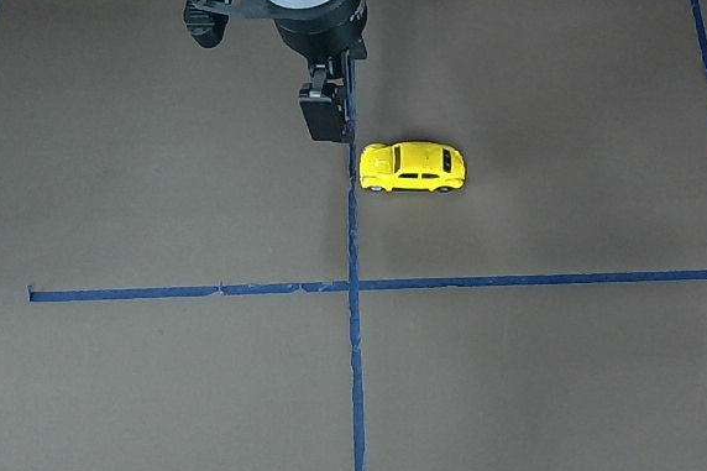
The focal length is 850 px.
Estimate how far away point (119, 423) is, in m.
0.775
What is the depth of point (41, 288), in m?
0.818
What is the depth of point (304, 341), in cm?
81.1
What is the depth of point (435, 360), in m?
0.807
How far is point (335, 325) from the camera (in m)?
0.816
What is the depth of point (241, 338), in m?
0.811
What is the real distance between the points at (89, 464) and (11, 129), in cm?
35.6
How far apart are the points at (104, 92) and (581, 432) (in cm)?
59.8
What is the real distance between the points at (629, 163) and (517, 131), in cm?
12.3
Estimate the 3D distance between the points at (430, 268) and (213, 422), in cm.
24.9
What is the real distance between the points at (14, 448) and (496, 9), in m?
0.660
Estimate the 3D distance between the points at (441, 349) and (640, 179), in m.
0.278
